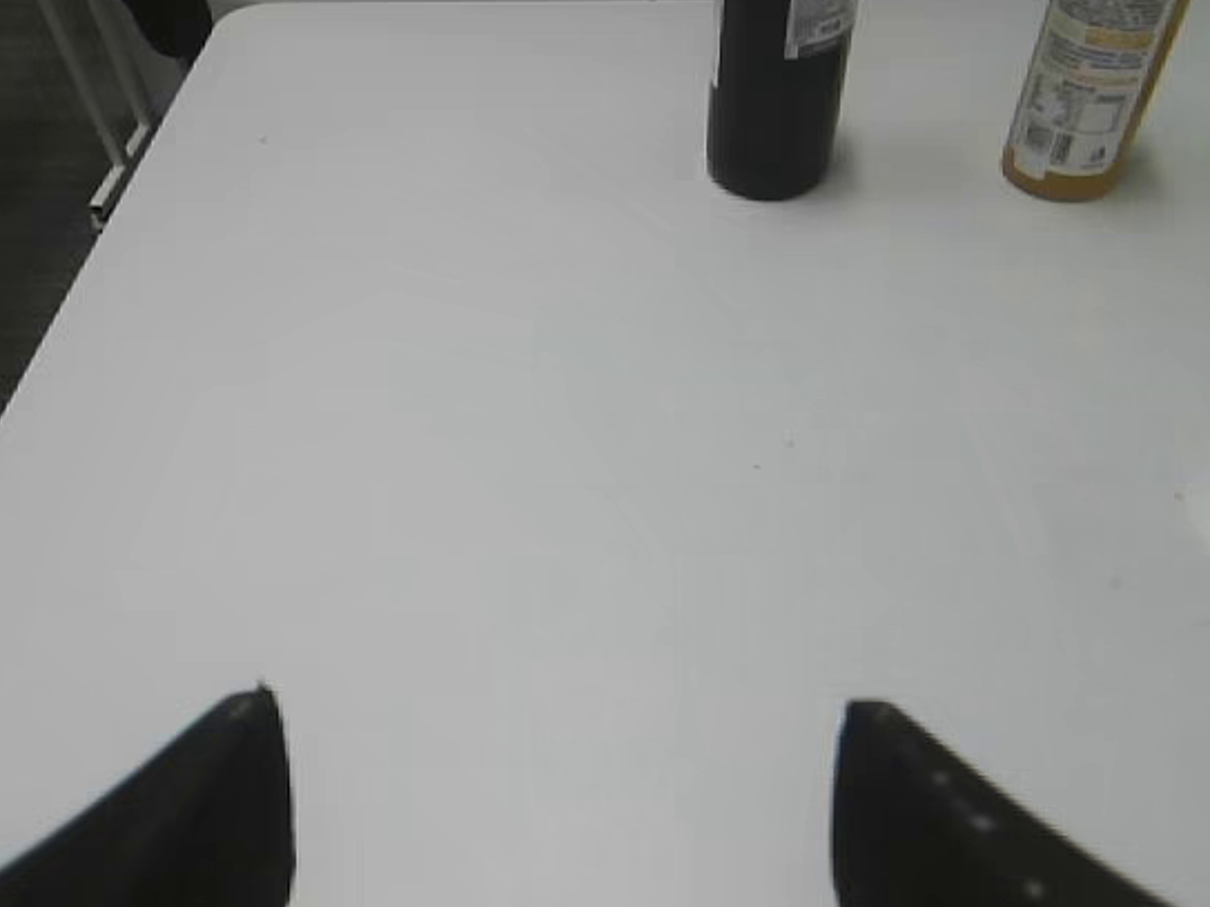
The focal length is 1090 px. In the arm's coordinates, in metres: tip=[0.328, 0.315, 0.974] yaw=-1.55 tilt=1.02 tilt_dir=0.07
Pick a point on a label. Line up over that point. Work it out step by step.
Label: pixel (827, 27)
Spot straight below the gripper: below the picture
Gap right in the picture: about 0.106 m
Gap up in the picture: about 0.384 m
Picture right, in the arm's axes = (cos(yaw), sin(yaw)) = (cos(-1.55), sin(-1.55)) = (0.021, -1.000)
Picture up, in the arm's axes = (-sin(yaw), cos(yaw)) = (1.000, 0.021)
Move = gap right * picture right + gap up * picture up = 0.106 * (0.021, -1.000) + 0.384 * (1.000, 0.021) = (0.386, -0.098) m
New position = tip + move = (0.328, 0.315) + (0.386, -0.098) = (0.714, 0.217) m
Length of the move = sqrt(0.386^2 + (-0.098)^2) = 0.398 m
Lined up already (within 0.02 m)? 0.398 >= 0.02, so no
